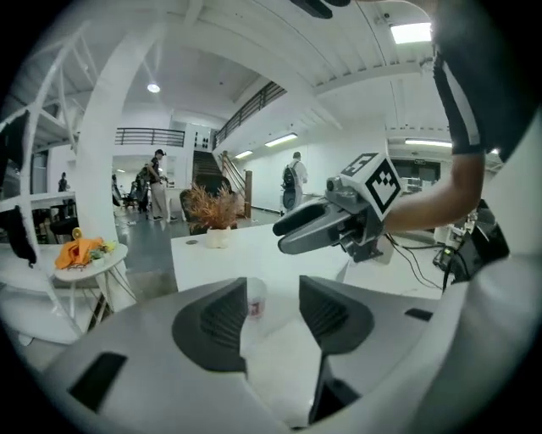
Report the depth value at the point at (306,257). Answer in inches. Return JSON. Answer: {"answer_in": 19.1}
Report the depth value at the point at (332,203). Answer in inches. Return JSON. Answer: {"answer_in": 7.6}
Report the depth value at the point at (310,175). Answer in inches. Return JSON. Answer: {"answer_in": 127.3}
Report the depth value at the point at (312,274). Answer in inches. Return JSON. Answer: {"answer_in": 14.8}
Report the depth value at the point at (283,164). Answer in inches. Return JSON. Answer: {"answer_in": 153.0}
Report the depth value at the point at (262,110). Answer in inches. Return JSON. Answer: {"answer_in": 95.4}
